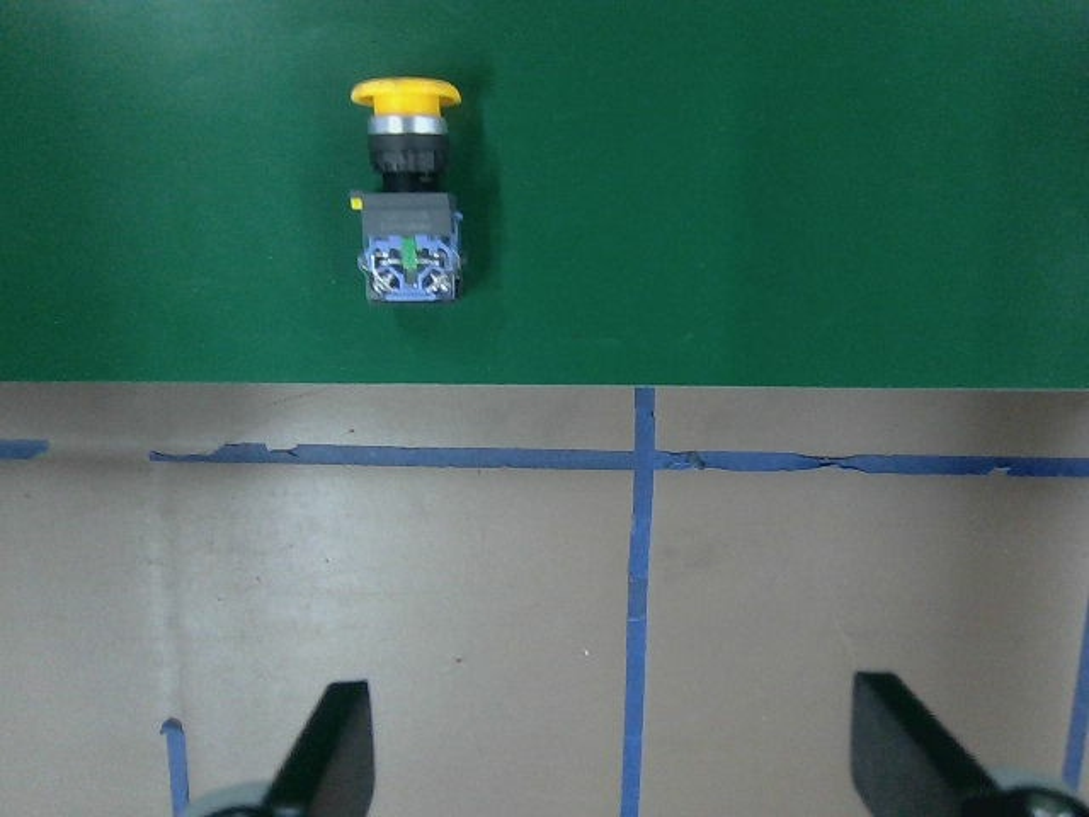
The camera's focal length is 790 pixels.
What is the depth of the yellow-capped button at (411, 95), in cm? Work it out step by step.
Real span ≈ 4.0 cm
Edges: (351, 94), (460, 97)
Span in pixels = √((460 - 351)² + (97 - 94)²) = 109 px
Distance = focal length · real span / span in pixels = 790 · 4.0 / 109 = 29.0 cm
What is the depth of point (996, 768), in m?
0.426
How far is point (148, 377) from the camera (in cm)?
31.8
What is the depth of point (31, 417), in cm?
39.6
